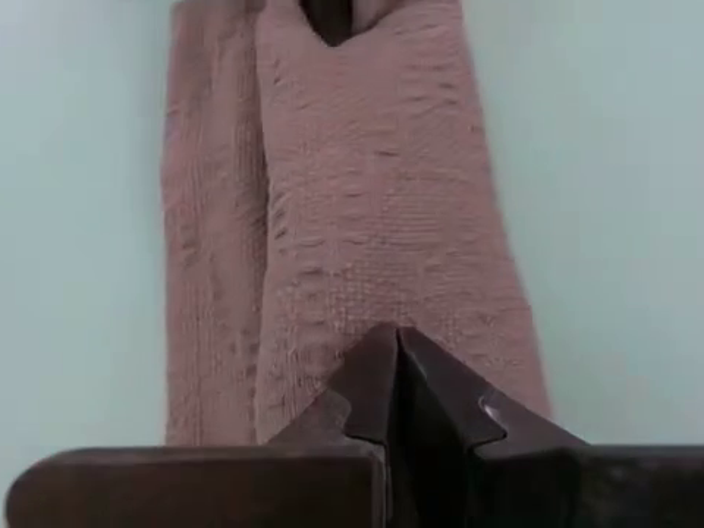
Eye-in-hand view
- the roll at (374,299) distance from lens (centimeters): 10.8
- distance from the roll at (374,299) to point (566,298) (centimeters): 7.3
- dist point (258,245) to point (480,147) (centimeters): 6.4
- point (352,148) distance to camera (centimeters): 12.0
